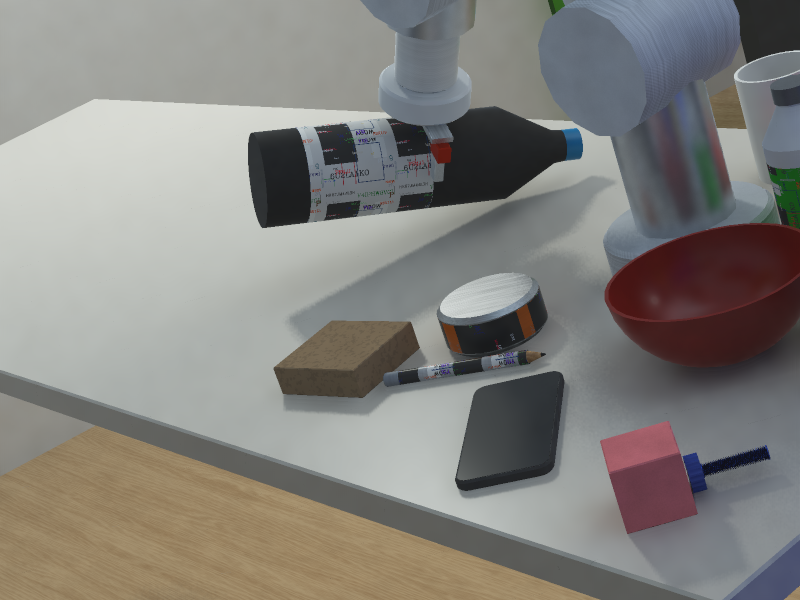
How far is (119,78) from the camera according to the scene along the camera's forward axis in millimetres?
3724

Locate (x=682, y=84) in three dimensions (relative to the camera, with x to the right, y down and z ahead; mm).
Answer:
(215, -164, 1354)

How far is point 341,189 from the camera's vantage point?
5.254ft

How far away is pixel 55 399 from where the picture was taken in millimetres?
1638

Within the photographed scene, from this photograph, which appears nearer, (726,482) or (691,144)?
(726,482)

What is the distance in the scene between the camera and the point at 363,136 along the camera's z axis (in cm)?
161.2

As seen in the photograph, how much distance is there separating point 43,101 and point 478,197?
217.3cm

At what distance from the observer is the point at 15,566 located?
10.923ft

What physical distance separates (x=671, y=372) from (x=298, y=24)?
275.4 centimetres

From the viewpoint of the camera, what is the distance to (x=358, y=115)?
2.146m

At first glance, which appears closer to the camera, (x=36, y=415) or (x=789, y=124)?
(x=789, y=124)

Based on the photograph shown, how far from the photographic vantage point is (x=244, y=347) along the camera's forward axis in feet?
5.164

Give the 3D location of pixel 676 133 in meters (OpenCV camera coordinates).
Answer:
(0.213, -0.128, 1.369)

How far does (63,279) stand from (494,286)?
0.659 m

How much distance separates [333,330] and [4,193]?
0.993m

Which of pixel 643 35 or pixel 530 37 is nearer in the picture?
pixel 643 35

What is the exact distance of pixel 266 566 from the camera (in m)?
3.028

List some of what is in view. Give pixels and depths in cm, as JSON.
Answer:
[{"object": "bolt", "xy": [721, 465], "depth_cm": 110.5}, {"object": "marker", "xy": [461, 367], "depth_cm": 137.2}]
